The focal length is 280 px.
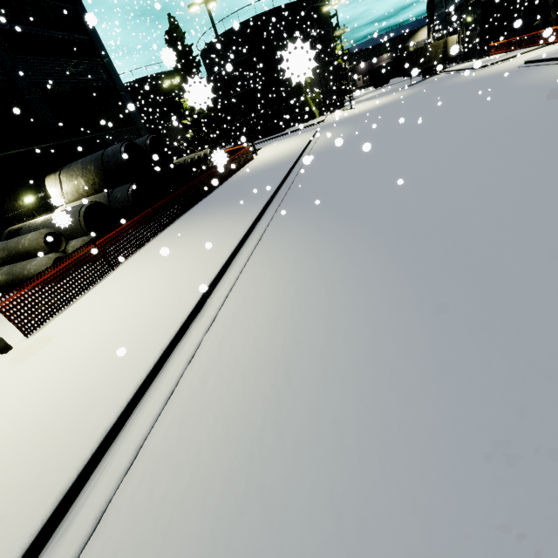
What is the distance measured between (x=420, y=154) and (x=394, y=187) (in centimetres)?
306

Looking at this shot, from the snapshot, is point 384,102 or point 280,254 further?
point 384,102

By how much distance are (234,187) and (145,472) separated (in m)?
13.2

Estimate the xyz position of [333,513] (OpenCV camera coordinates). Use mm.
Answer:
(443, 1903, 2268)

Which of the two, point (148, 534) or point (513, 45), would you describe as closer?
point (148, 534)

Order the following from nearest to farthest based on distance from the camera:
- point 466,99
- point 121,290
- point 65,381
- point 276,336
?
point 276,336 → point 65,381 → point 121,290 → point 466,99

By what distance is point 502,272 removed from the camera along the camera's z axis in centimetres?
390

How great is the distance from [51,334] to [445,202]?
9.28 m

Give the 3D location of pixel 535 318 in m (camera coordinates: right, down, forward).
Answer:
(2.90, 0.45, 3.15)

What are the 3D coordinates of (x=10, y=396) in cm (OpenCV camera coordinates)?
(-450, 197, 468)

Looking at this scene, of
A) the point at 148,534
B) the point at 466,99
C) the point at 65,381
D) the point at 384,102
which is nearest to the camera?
the point at 148,534

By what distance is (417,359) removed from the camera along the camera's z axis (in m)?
3.19

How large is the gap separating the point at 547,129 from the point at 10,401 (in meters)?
14.1

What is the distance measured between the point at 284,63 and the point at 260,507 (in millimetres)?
3247

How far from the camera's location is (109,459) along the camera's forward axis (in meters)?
3.26

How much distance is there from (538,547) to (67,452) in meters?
4.40

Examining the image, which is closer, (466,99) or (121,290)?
(121,290)

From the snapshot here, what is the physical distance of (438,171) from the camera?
7961 mm

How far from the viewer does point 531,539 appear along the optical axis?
1.84m

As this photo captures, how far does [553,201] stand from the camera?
16.3ft

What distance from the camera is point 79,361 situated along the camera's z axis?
490 cm

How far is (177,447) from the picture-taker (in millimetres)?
3199

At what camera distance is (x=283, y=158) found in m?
17.2
